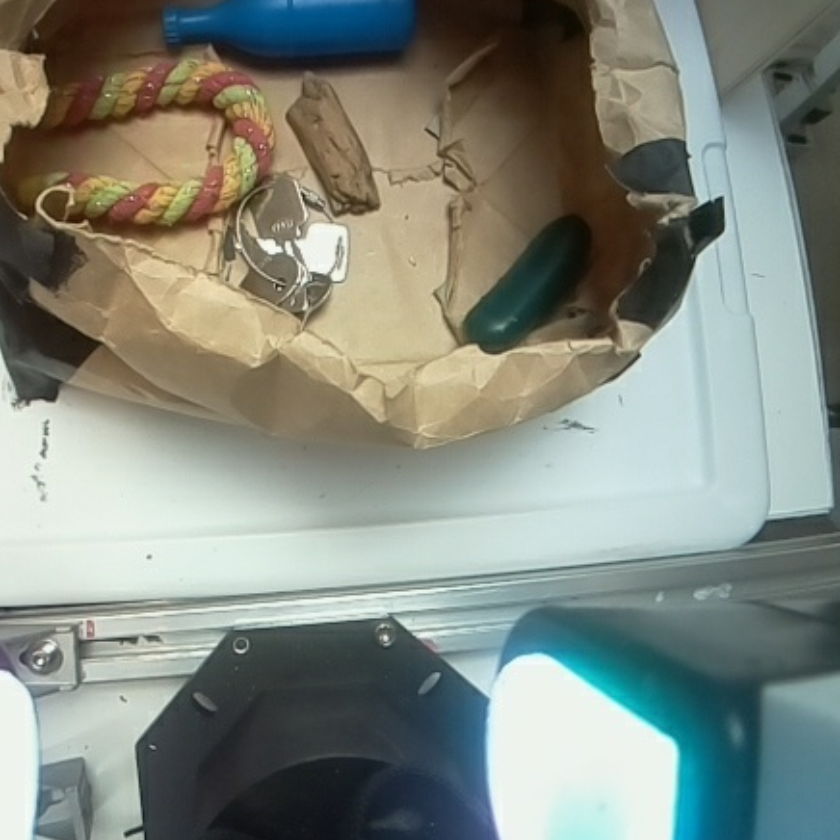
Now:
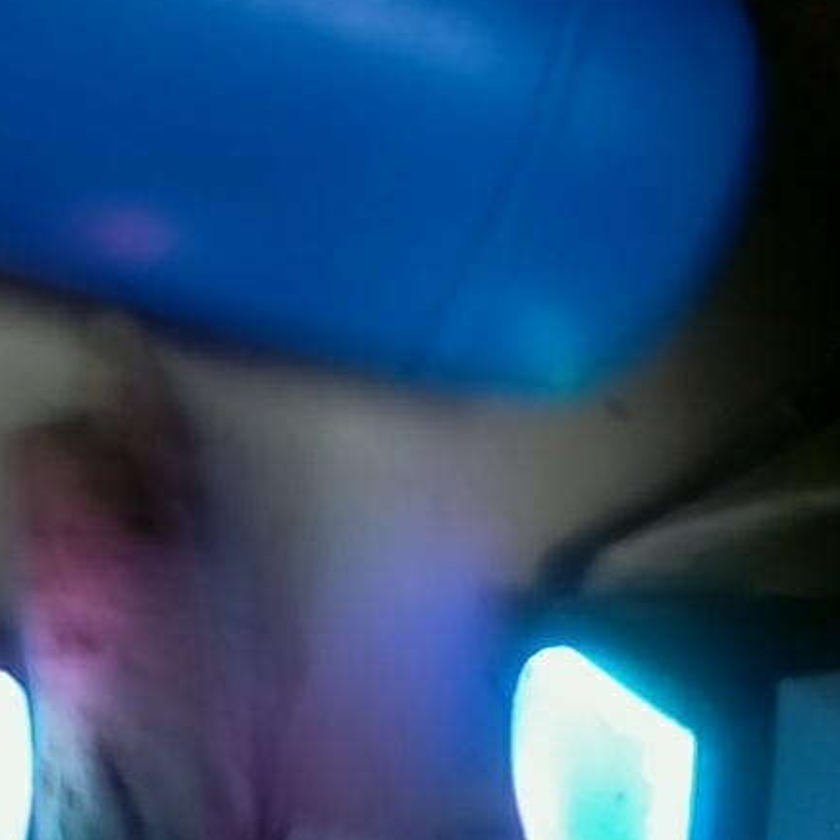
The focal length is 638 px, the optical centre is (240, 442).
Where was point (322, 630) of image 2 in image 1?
[376, 133]
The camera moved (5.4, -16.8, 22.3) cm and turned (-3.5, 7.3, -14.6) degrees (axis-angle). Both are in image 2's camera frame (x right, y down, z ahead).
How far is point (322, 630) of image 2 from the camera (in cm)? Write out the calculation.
Same point in image 1: (376, 133)
Lens distortion: small
Corrected for the turn = (376, 133) rotated by (3.5, -7.3, 14.6) degrees = (375, 128)
Shift in y = 128 - 630 = -502 px
Pixels from centre = 128 - 442 = -314 px
Depth = (focal length * move down - pixels from centre * move ahead) / shift = (638 * (-16.8) - (-314) * 22.3) / (-502) = (-10718.4 - (-7002.2)) / (-502) = -3716.2 / (-502) = 7.4 cm
